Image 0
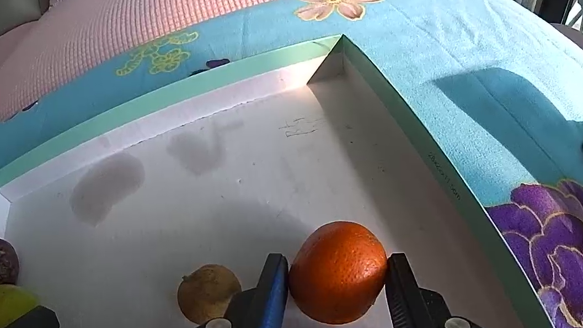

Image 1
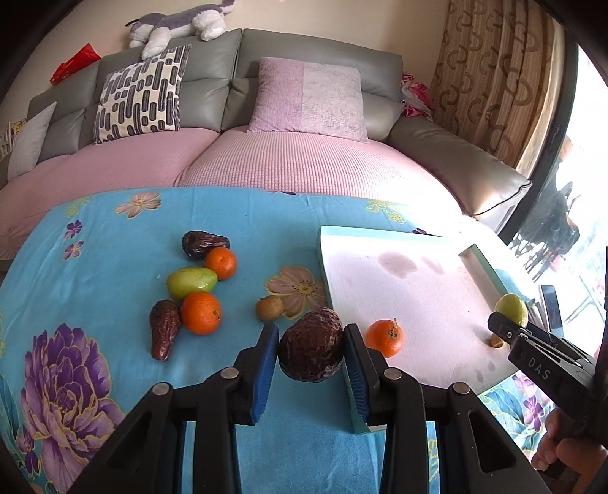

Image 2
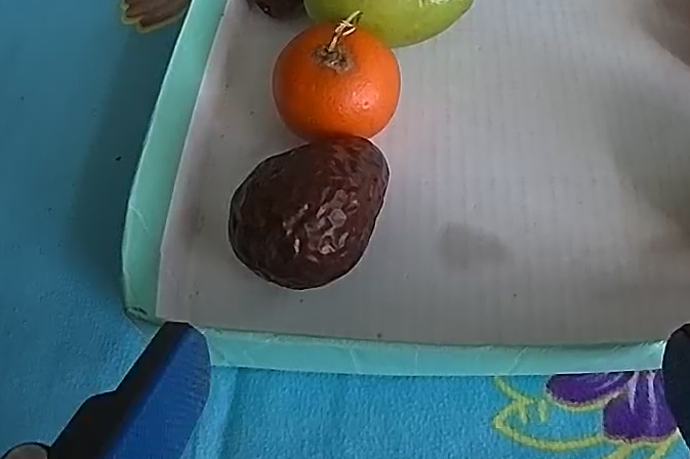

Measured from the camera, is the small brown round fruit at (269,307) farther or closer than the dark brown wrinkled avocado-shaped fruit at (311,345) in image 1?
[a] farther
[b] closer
[a]
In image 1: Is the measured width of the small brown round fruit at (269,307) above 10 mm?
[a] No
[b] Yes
[b]
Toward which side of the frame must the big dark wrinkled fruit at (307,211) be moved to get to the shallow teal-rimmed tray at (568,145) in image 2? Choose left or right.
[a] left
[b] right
[b]
